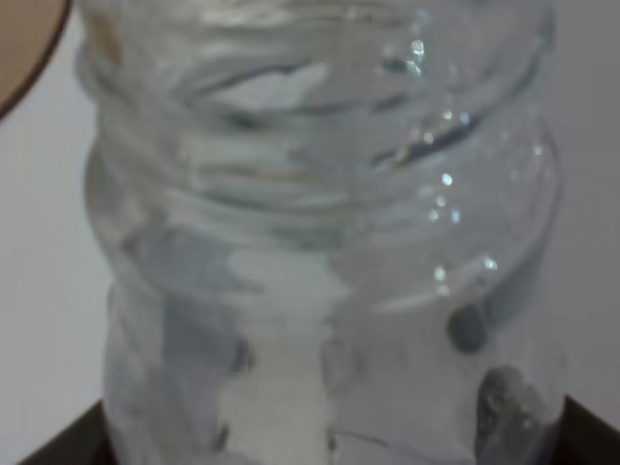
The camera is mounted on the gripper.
> Need to know the nearer one: pixel x=58, y=412 or pixel x=8, y=190.
Looks like pixel x=8, y=190.
> Need to know the nearer one: pixel x=58, y=410 or pixel x=56, y=198.
Looks like pixel x=56, y=198.
> Checking: how far is pixel x=54, y=398 from my camera right now? A rough figure will do.
That's 26 centimeters.
> depth of pixel x=2, y=403
A rough figure will do.
It's roughly 23 centimeters from the lens.
> Now find how far pixel x=56, y=198 is from pixel x=8, y=190. A rough figure will do.
Roughly 2 centimeters.
> For this image, determine the depth of pixel x=8, y=358. A rough figure will do.
I'd estimate 23 centimeters.
> If you stretched a string from pixel x=8, y=358 straight to pixel x=2, y=403, how long would it be? A rough figure will do.
Roughly 2 centimeters in a straight line.
